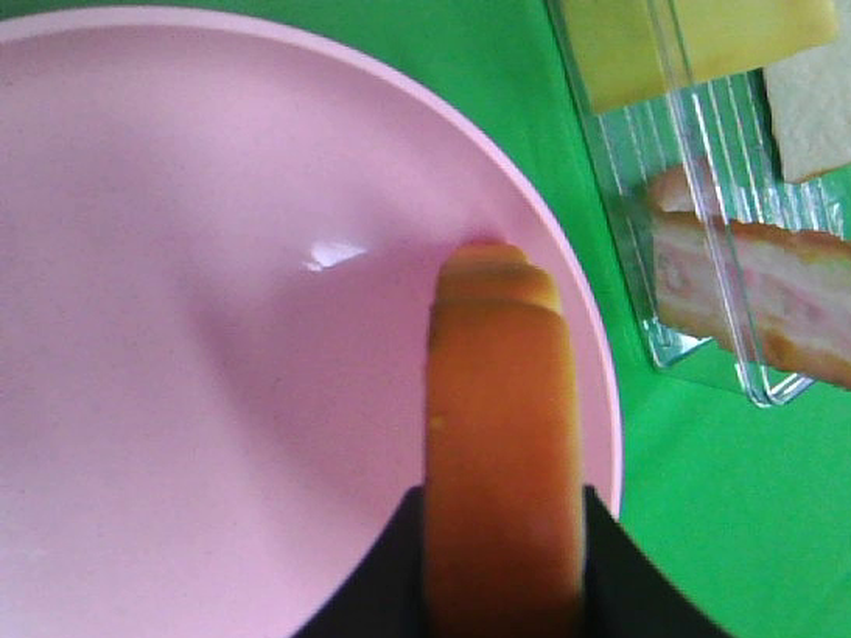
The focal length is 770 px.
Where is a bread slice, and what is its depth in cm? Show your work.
Location: (503, 568)
Opposite edges: (425, 494), (581, 494)
Apparent size = 581 - 425 = 156 px
Physical size ~ 1.8 cm
Depth = focal length * physical size / apparent size = 770 * 1.8 / 156 = 8.9 cm
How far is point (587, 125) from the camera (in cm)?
25.3
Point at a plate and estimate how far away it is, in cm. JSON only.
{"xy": [237, 201], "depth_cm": 18.0}
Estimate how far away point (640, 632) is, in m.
0.08
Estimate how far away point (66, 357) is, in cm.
16.3
